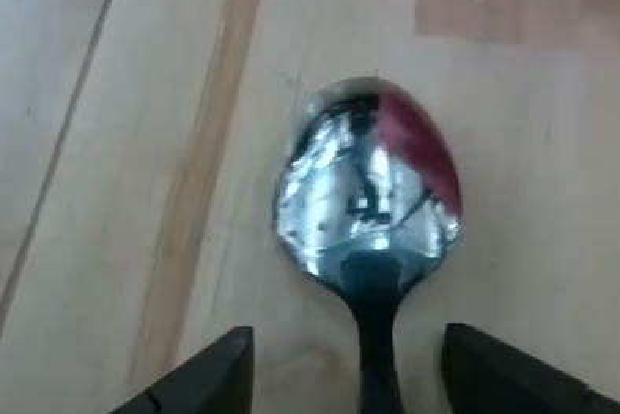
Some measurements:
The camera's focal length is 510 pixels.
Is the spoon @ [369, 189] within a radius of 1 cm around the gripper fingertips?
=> nope
